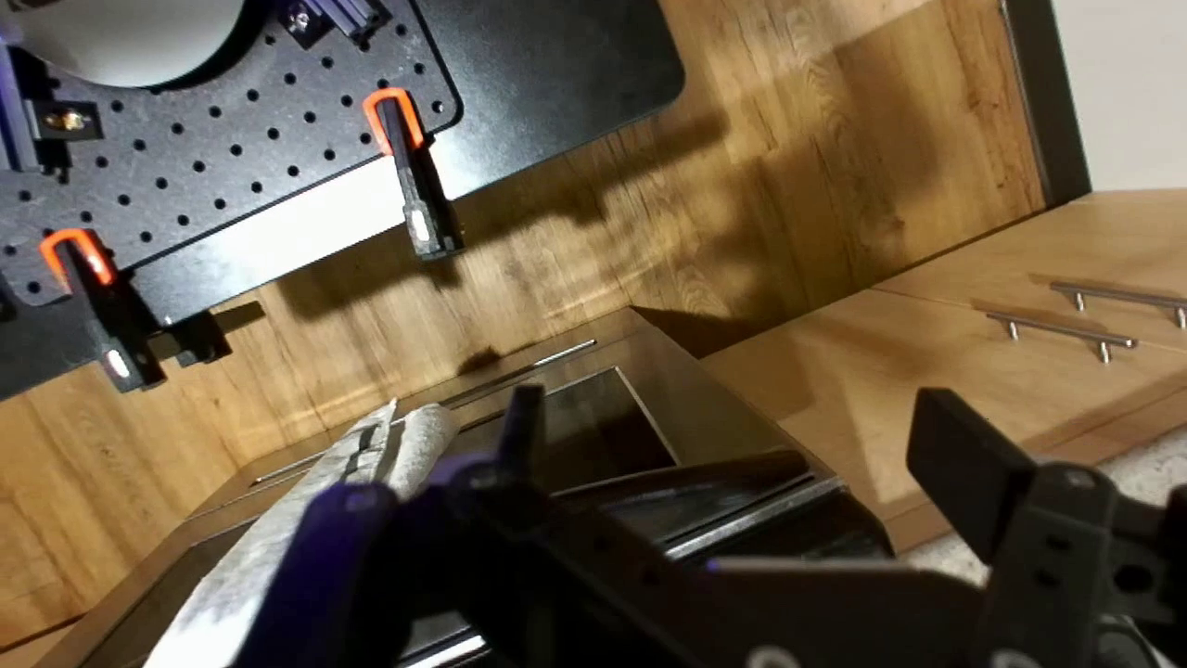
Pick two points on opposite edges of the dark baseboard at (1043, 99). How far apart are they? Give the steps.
Real span: about 10.3 cm
Endpoints: (1024, 104), (1071, 94)
Apparent span = sqrt((1071 - 1024)^2 + (104 - 94)^2) = 48 px
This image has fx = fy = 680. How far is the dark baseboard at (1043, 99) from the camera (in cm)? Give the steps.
Distance from the camera = focal length * real span / apparent span = 680 * 10.3 / 48 = 145.9 cm
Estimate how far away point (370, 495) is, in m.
0.11
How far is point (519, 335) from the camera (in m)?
1.35
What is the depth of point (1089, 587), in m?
0.08
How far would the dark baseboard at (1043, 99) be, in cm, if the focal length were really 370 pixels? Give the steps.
Distance from the camera = focal length * real span / apparent span = 370 * 10.3 / 48 = 79.4 cm
